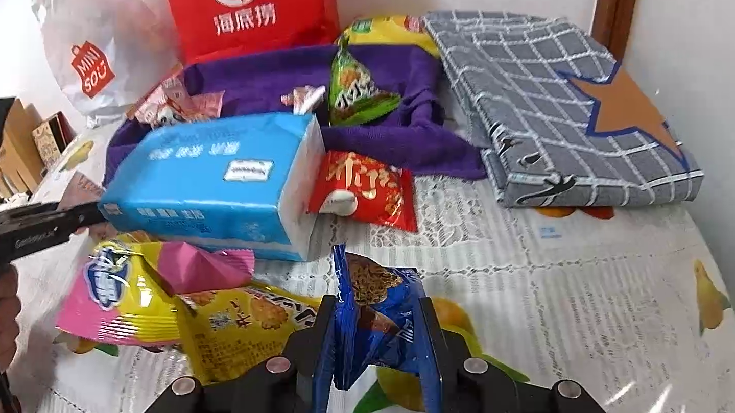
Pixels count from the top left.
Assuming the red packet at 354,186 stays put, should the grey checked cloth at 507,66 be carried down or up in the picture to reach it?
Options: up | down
down
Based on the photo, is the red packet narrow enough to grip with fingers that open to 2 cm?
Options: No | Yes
No
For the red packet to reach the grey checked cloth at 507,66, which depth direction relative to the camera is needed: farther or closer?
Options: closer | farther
farther
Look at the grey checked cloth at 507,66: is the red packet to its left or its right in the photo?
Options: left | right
left
